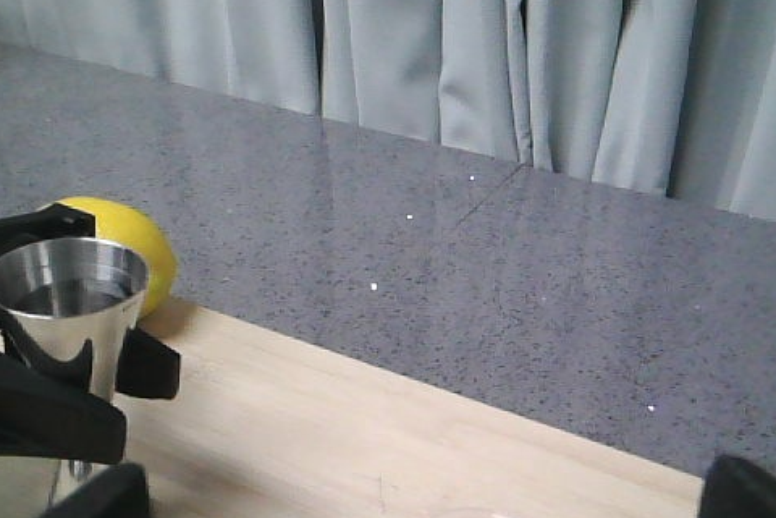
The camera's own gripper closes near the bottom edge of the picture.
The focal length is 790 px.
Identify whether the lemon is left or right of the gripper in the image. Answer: left
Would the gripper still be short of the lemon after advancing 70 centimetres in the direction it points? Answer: nope
